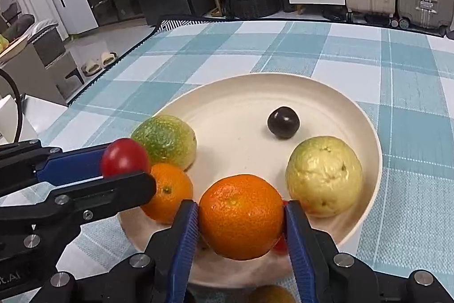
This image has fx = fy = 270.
Cropping away the upper part of the picture bit by bit, which of the orange near <241, 215> or the dark purple fruit near <283, 122> is the last to remain?
the orange
Once the picture is rotated 180 degrees, which would have the smaller top-origin y pixel value, the dark purple fruit near <283, 122> or the orange near <241, 215>?
the orange
